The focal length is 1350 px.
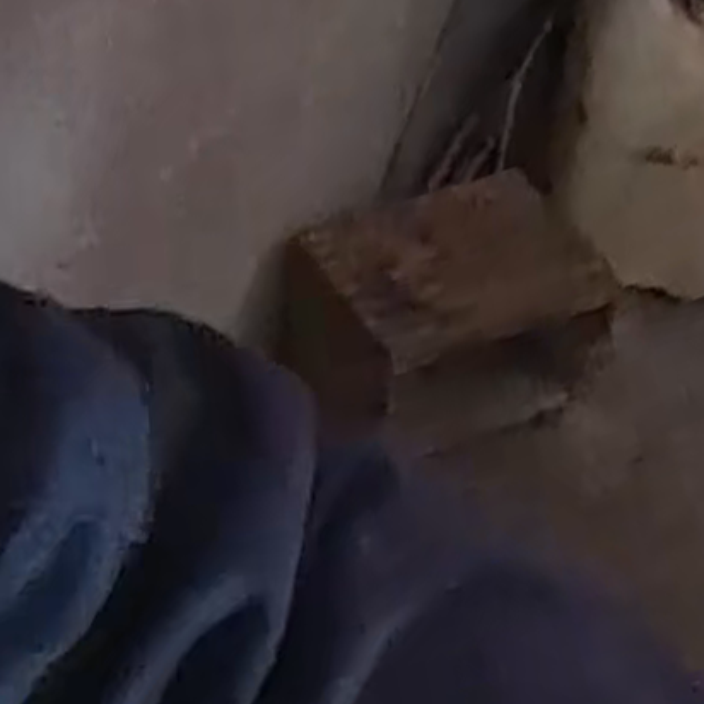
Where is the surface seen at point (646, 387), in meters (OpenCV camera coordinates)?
(0.359, 0.042, 1.681)

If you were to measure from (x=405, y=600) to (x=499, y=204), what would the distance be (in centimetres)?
111.5

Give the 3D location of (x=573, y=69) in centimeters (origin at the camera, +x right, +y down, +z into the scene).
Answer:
(25.3, -32.4, 154.7)

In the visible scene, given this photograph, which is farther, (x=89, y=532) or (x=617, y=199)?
(x=617, y=199)

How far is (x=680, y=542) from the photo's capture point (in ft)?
5.574

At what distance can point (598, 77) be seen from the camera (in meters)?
1.488

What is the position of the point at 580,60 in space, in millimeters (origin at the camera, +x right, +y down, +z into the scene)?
(257, -329, 1522)

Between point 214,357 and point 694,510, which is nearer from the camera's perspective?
point 214,357

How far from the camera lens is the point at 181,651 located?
0.196 m

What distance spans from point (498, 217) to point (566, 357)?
179 millimetres

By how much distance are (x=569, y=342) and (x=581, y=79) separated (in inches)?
13.18

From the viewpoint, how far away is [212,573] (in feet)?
0.652

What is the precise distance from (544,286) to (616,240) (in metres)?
0.304

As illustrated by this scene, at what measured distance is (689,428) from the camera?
169.0 centimetres

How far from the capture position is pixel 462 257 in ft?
4.334

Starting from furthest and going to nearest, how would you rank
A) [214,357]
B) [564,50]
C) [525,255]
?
[564,50] > [525,255] > [214,357]

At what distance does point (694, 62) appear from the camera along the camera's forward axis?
1.437 meters

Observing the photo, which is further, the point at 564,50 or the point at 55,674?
the point at 564,50

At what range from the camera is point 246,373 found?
229 millimetres

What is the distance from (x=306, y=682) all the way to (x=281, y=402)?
0.155ft

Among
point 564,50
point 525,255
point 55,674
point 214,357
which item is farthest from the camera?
point 564,50

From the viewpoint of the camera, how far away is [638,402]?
5.532ft

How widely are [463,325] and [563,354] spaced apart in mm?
105
